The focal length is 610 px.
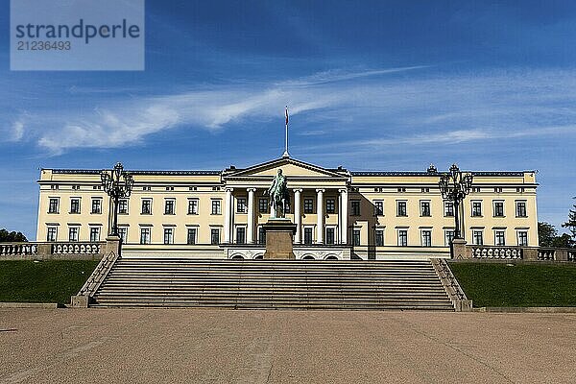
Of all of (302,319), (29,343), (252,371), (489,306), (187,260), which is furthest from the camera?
(187,260)

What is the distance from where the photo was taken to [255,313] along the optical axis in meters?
24.7

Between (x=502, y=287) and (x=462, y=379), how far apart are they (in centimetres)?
2268

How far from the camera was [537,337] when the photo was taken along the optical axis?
1695cm

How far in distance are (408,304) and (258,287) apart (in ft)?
24.1

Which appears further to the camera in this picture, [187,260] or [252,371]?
[187,260]

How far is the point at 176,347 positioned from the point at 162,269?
1986cm

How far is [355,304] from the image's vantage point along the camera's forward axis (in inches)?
1109

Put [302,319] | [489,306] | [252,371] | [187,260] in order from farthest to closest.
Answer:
[187,260] > [489,306] > [302,319] > [252,371]

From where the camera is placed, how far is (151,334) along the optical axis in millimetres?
16609

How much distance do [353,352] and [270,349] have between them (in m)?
1.87

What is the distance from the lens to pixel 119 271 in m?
33.1

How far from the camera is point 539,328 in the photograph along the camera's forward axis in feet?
63.6

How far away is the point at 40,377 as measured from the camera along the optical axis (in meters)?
10.1

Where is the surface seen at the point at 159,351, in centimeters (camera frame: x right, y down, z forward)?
(-279, 348, 1334)

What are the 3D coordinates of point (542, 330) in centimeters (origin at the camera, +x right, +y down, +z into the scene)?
(785, 427, 1886)

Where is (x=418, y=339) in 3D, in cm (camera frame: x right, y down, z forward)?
(342, 388, 1611)

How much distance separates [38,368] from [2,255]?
32261mm

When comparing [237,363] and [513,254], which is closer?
[237,363]

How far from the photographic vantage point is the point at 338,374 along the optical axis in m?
10.9

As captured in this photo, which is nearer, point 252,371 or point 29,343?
point 252,371

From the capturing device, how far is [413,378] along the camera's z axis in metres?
10.5

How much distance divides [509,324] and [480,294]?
31.9ft
